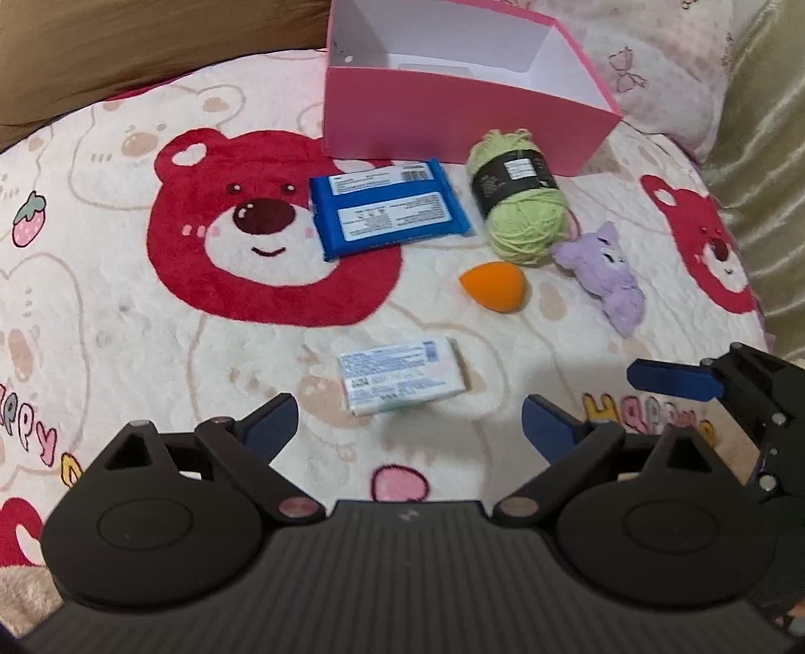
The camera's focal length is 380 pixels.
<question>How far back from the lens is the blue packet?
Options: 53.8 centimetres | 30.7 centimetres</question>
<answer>30.7 centimetres</answer>
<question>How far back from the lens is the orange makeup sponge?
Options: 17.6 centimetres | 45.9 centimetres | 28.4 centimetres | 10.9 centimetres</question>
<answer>28.4 centimetres</answer>
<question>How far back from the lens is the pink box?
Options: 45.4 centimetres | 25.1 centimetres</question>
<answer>25.1 centimetres</answer>
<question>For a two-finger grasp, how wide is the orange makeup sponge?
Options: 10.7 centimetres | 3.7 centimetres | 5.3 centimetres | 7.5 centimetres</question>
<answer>5.3 centimetres</answer>
